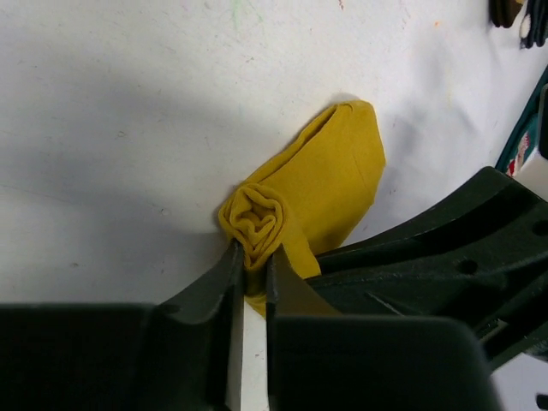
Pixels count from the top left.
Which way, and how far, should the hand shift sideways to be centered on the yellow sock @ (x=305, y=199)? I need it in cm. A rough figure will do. Looks like 2 cm right.
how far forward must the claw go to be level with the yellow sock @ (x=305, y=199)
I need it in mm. Roughly 36 mm.
